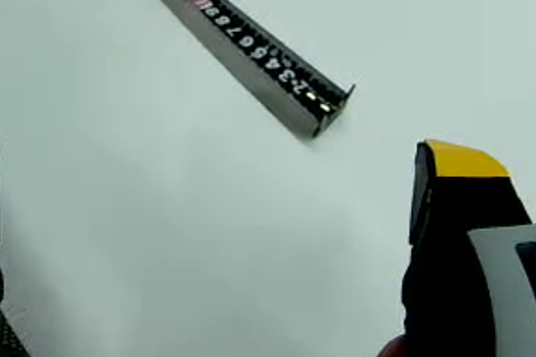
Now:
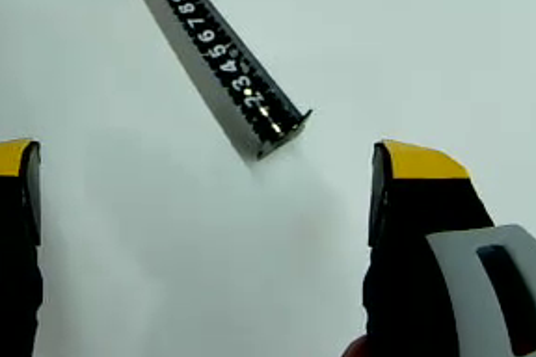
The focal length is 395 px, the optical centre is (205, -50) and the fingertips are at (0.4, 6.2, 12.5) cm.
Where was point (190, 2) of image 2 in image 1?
[225, 15]
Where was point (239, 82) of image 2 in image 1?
[284, 75]
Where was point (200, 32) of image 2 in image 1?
[240, 39]
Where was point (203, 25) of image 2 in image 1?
[241, 32]
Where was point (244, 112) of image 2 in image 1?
[296, 98]
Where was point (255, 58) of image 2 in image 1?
[294, 53]
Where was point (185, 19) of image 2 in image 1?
[224, 30]
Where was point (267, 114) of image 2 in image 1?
[315, 97]
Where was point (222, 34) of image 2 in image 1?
[260, 38]
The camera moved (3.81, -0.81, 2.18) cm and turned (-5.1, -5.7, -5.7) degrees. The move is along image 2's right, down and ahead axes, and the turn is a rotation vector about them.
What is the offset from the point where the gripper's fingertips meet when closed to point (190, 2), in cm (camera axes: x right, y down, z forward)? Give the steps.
Match in image 1: (225, 15)
Lens distortion: small
Corrected for the turn = (225, 15) rotated by (5.1, 5.7, 5.7) degrees = (259, -17)
Shift in x = 259 − 190 = 69 px
Pixels from centre = 259 − 205 = 54 px
Depth = (focal length × move right − pixels from centre × move ahead) ÷ shift = (395 × 3.81 − 54 × 2.18) ÷ 69 = (1504.95 − 117.72) ÷ 69 = 1387.23 ÷ 69 = 20.1 cm
Right of the camera = (x − centre x) × depth ÷ focal length = (190 − 205) × 20.1 ÷ 395 = -0.8 cm
Down from the camera = (y − centre y) × depth ÷ focal length = (2 − (-50)) × 20.1 ÷ 395 = 2.6 cm
From the fingertips = (right, down, depth) − fingertips = (-0.8, 2.6, 20.1) − (0.4, 6.2, 12.5) = (-1.2, -3.6, 7.6) cm
Between the fingers? no
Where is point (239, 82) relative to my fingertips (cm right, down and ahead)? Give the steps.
Match in image 1: (284, 75)
Lens distortion: small
Corrected for the turn = (284, 75) rotated by (5.1, 5.7, 5.7) degrees = (312, 49)
Shift in x = 312 − 239 = 73 px
Pixels from centre = 312 − 205 = 107 px
Depth = (focal length × move right − pixels from centre × move ahead) ÷ shift = (395 × 3.81 − 107 × 2.18) ÷ 73 = (1504.95 − 233.26) ÷ 73 = 1271.69 ÷ 73 = 17.4 cm
Right of the camera ≈ 1.6 cm
Down from the camera ≈ 6.1 cm
From the fingertips = (right, down, depth) − fingertips = (1.6, 6.1, 17.4) − (0.4, 6.2, 12.5) = (1.2, -0.1, 4.9) cm
Between the fingers? no
